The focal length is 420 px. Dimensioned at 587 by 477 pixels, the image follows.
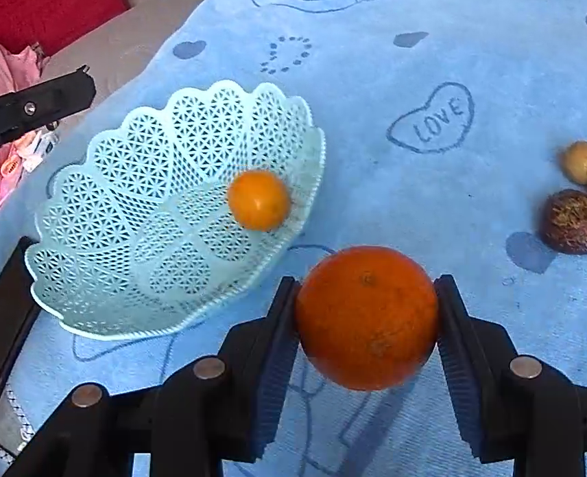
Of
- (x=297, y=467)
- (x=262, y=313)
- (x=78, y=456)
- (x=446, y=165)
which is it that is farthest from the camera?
(x=446, y=165)

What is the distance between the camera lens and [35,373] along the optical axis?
10.38 inches

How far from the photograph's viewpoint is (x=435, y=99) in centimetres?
30.2

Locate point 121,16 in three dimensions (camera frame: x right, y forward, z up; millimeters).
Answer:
(-1134, 2219, 1314)

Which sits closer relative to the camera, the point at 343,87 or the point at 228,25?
the point at 343,87

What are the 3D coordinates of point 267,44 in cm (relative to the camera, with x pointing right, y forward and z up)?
(-3.3, 41.2, 20.1)

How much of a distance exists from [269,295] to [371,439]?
103 mm

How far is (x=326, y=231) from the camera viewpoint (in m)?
0.264

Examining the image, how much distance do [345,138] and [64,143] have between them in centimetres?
28.4

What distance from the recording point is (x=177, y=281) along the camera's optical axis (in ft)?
0.897

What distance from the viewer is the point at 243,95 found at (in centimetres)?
31.1

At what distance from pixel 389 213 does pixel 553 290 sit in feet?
0.361

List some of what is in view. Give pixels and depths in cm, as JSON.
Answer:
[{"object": "pale green lattice basket", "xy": [110, 180], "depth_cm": 32.5}, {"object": "small orange", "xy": [258, 199], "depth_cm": 25.6}]

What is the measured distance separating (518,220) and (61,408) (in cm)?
23.7

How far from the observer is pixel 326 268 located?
4.32 inches

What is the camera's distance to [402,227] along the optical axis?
0.248 metres

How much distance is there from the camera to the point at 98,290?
26.7 cm

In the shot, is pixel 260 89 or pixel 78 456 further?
pixel 260 89
